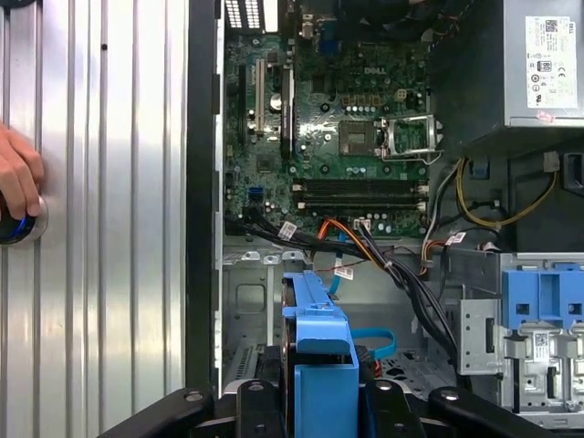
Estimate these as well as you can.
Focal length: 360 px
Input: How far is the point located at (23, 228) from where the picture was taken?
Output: approx. 41.7 centimetres
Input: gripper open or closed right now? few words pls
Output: Closed around a blue-framed part
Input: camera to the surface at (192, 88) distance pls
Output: approx. 27.6 centimetres
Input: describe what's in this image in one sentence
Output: A black gripper holds a blue-framed part over an open Dell desktop computer case with a green motherboard and a power supply, while a hand rests on a ridged metal surface at the left.
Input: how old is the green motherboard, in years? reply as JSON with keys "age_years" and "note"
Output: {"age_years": null, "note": "can't tell the motherboard's age from the photo"}
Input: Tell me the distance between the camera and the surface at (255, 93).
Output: approx. 42.9 centimetres
